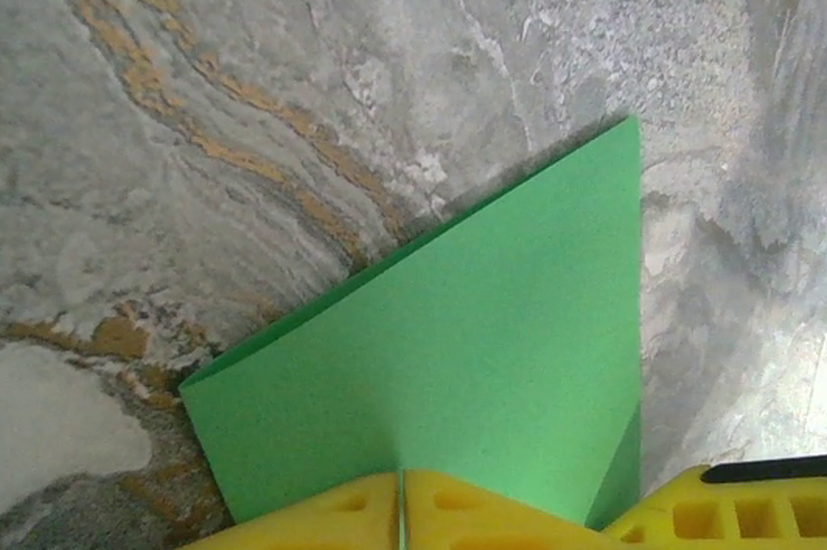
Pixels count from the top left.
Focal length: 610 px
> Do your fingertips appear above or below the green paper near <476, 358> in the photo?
The fingertips appear below the green paper near <476, 358> in the photo.
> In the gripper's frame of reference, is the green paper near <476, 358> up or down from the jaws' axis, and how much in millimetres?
16 mm up in the wrist view.
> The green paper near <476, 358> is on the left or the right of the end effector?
That's right.
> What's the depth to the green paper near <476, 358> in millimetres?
Its depth is about 100 mm.
